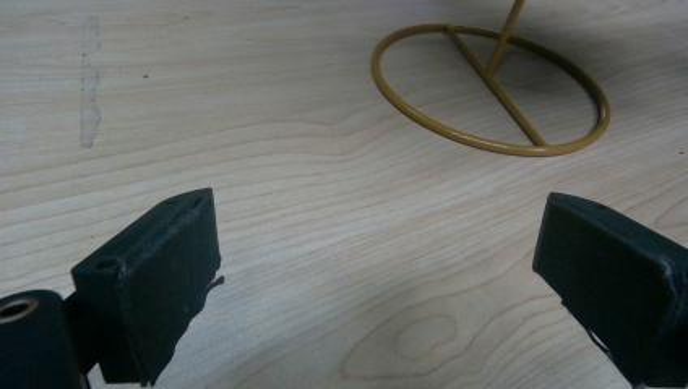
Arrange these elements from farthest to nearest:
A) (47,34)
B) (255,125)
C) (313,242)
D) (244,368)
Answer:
(47,34) → (255,125) → (313,242) → (244,368)

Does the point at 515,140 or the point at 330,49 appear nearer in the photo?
the point at 515,140

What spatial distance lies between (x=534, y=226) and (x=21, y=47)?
31.8 centimetres

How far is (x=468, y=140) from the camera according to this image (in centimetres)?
19.6

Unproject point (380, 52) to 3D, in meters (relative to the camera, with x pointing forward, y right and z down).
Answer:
(0.255, 0.026, -0.103)

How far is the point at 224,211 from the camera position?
152 millimetres

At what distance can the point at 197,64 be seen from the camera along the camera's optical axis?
0.751ft

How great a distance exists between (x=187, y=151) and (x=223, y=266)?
0.071m

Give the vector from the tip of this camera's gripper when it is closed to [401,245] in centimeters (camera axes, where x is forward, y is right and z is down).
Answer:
(3.4, 1.5, 1.4)

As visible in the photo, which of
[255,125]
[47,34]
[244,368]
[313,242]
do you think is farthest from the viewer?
[47,34]

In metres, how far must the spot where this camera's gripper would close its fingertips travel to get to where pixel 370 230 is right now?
0.039

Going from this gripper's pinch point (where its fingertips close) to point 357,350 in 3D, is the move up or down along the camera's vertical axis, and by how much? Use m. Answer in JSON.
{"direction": "down", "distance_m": 0.045}

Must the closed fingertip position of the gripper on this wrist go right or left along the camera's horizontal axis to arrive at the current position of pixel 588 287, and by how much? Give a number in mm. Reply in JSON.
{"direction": "right", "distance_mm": 42}

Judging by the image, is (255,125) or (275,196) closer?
(275,196)

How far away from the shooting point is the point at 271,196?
160 millimetres

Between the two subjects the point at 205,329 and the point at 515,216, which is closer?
the point at 205,329

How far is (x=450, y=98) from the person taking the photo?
22.8cm

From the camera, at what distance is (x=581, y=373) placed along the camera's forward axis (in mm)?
119

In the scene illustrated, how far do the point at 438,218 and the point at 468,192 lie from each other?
25mm

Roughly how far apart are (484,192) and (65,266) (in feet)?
0.589

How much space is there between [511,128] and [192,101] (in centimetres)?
18.9

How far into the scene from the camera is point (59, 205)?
146 mm

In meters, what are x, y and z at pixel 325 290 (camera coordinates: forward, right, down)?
(0.131, -0.007, 0.036)

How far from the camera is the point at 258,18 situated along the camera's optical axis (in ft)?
0.925

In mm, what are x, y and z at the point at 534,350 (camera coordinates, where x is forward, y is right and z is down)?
(123, 67, 55)

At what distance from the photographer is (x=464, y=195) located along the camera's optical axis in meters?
0.171

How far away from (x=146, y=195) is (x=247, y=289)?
0.066m
